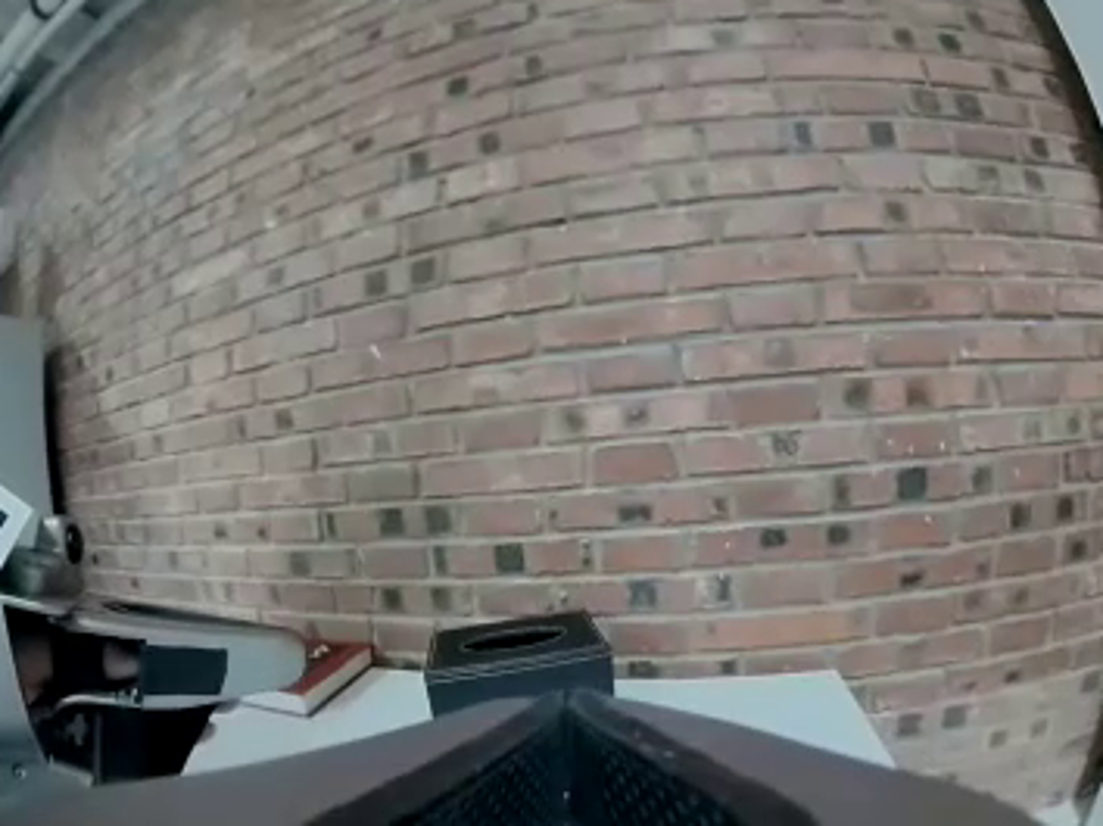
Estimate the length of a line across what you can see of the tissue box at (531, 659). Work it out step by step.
Physical size ≈ 19.8 cm
Edges: (423, 674), (609, 649)
Size in pixels = sqrt((609 - 423)^2 + (674 - 649)^2) = 188 px
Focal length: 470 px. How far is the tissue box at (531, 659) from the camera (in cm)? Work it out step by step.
Depth = focal length * physical size / size in pixels = 470 * 19.8 / 188 = 49.5 cm
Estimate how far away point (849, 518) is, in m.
0.539
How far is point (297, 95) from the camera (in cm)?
63.9
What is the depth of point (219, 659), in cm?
14.4
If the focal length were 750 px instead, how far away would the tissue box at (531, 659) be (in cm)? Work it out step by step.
Depth = focal length * physical size / size in pixels = 750 * 19.8 / 188 = 79.0 cm
